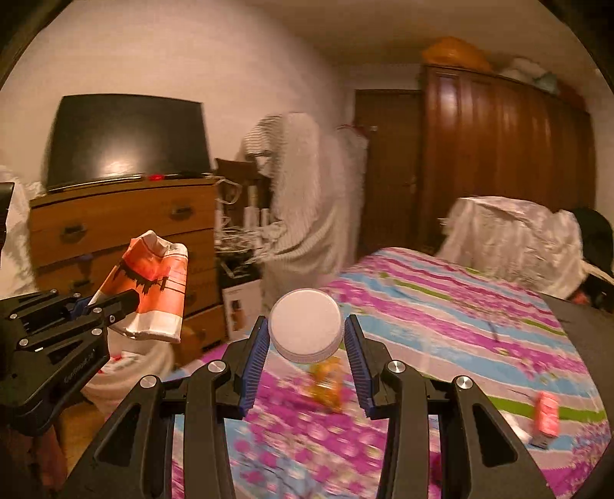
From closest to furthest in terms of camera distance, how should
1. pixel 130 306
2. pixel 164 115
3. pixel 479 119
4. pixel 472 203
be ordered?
pixel 130 306 → pixel 164 115 → pixel 472 203 → pixel 479 119

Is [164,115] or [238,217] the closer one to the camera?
[164,115]

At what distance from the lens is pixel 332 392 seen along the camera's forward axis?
0.29 metres

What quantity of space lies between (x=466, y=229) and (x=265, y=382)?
1.36m

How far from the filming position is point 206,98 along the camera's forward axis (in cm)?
102.4

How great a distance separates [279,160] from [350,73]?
1.94 metres

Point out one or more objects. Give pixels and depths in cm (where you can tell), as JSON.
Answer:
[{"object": "white round lid", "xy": [306, 324], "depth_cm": 11.5}, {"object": "yellow wrapper", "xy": [326, 384], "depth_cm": 30.4}, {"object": "pink carton", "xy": [547, 413]}]

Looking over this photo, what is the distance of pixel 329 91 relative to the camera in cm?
191.3

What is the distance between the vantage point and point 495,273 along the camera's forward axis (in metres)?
1.08

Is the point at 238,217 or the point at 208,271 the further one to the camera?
the point at 238,217

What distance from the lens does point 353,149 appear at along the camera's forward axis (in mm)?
2086

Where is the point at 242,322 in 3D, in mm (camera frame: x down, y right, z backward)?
(286, -317, -1108)

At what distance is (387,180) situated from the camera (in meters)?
2.26

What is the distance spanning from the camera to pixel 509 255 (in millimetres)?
1026

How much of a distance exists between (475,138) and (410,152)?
0.79 metres

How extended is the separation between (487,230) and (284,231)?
1201 millimetres

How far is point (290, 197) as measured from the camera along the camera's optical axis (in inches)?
51.58

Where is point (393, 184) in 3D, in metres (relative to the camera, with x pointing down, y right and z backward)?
(-0.814, 0.882, -2.240)
